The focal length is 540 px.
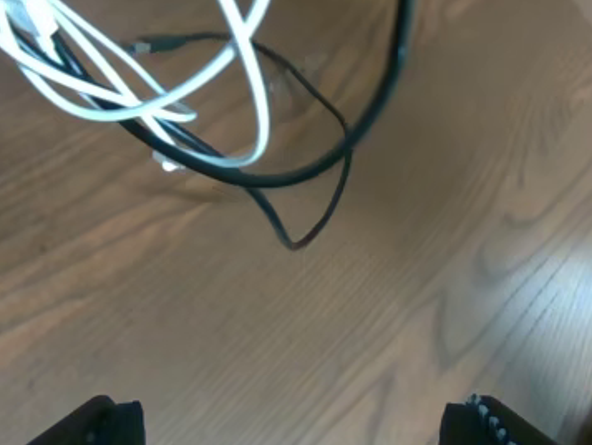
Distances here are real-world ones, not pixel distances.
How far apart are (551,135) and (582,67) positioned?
0.521 feet

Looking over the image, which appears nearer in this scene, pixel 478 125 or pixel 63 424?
pixel 63 424

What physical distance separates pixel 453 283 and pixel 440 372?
0.080 metres

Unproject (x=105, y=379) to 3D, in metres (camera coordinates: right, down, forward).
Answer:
(-0.110, 0.091, 0.308)

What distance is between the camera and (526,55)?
2.112 ft

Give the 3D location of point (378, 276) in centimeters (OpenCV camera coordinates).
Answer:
(6.6, 4.3, 43.0)

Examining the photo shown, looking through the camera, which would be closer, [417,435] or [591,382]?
[417,435]

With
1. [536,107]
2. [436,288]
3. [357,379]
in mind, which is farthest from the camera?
[536,107]

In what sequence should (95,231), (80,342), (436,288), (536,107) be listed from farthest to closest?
(536,107)
(436,288)
(95,231)
(80,342)

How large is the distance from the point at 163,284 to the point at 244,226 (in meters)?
0.074

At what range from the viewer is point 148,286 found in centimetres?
33.8

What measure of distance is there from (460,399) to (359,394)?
0.324 ft

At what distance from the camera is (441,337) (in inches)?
17.33

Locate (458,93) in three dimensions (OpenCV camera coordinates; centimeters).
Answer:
(16.7, -13.2, 55.5)

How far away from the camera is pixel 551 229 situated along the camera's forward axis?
559 mm

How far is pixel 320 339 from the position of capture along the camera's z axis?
0.385 meters

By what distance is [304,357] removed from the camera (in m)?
0.374

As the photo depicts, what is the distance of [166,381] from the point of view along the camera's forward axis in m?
0.324

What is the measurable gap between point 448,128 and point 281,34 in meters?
0.188

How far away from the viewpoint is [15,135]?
32.9 cm

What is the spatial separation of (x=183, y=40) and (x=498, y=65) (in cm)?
37.1

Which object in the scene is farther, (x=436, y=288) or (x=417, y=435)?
(x=436, y=288)

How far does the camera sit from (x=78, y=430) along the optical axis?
79 millimetres
